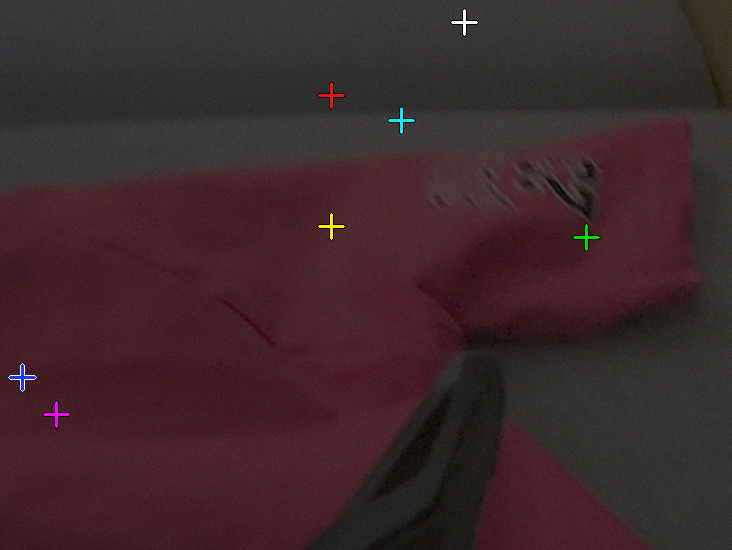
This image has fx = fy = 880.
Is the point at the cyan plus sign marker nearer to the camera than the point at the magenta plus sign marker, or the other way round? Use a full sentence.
The point at the magenta plus sign marker and the point at the cyan plus sign marker differ in depth, and the closer of them is the point at the magenta plus sign marker.
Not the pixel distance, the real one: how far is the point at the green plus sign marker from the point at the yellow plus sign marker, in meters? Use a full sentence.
The 3D distance between the point at the green plus sign marker and the point at the yellow plus sign marker comes to 0.083 metres.
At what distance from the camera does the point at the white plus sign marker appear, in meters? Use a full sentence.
In camera coordinates, the point at the white plus sign marker has a depth of 0.597 metres.
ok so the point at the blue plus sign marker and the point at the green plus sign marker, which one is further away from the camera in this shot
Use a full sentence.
Seen from the camera, of the point at the blue plus sign marker and the point at the green plus sign marker the further one is the point at the green plus sign marker.
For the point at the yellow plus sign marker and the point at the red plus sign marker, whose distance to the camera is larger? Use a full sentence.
Looking at the point at the yellow plus sign marker and the point at the red plus sign marker, the one further back is the point at the red plus sign marker.
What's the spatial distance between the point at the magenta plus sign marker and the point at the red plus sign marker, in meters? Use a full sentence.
The point at the red plus sign marker lies at a distance from the point at the magenta plus sign marker of about 0.395 metres.
